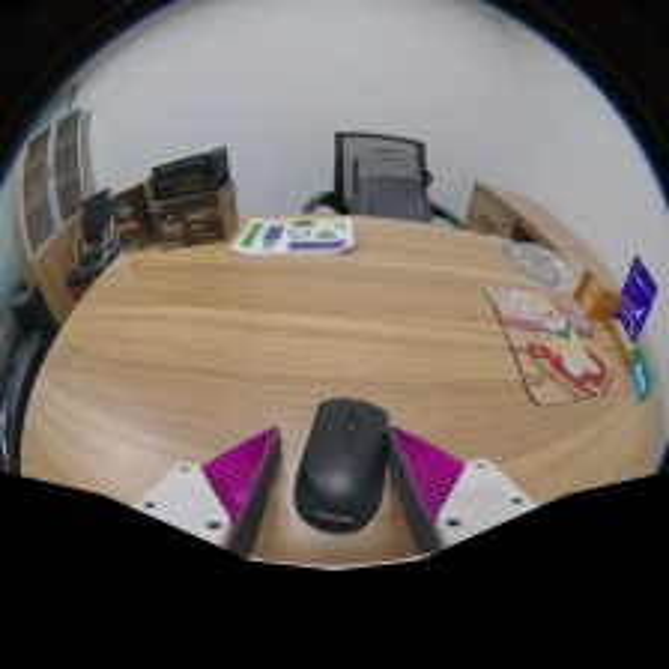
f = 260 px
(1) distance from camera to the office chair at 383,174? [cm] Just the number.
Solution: 91.3
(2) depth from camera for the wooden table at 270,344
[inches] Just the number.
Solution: 10.3
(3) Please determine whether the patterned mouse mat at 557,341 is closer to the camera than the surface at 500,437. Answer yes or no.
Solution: No
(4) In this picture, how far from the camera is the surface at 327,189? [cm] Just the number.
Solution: 143.4
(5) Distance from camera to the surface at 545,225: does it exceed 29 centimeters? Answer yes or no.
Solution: Yes
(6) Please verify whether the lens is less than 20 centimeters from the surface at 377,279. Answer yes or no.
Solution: No
